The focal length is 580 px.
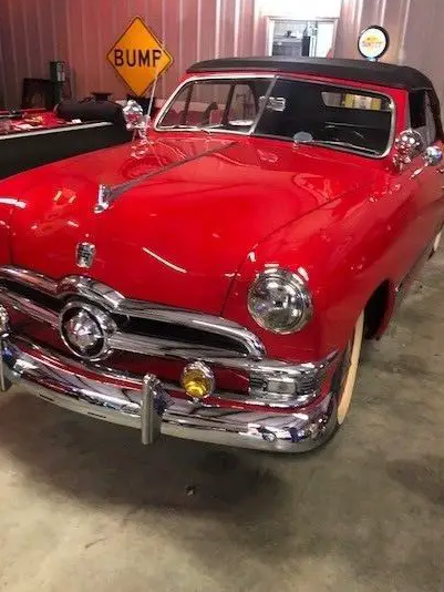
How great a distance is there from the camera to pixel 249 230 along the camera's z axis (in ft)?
6.04

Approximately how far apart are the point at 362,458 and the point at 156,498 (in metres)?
0.83

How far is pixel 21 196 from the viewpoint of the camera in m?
2.13

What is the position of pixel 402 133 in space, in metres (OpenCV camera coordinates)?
(0.80, -0.72, 2.52)

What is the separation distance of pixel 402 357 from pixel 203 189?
159 centimetres

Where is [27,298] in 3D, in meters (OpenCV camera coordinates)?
(-0.70, 0.01, 2.07)

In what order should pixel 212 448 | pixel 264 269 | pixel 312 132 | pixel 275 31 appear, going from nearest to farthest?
pixel 264 269 < pixel 212 448 < pixel 312 132 < pixel 275 31

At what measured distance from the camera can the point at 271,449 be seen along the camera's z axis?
5.81 ft

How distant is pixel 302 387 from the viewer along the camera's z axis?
178 centimetres

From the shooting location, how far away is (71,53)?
8.39m

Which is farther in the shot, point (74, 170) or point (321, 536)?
point (74, 170)

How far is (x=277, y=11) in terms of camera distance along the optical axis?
268 inches

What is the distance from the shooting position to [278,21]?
6.87m

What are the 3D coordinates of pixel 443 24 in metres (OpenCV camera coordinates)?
(2.52, -3.08, 6.45)

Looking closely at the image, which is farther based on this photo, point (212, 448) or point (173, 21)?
point (173, 21)

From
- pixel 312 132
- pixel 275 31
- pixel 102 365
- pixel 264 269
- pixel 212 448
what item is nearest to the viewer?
pixel 264 269

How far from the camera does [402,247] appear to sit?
246cm

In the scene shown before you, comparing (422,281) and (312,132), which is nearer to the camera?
(312,132)

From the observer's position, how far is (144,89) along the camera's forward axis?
26.4ft

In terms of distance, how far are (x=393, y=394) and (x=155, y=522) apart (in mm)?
1343

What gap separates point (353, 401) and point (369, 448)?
0.35m

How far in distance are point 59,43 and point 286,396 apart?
818cm

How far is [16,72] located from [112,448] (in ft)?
27.2
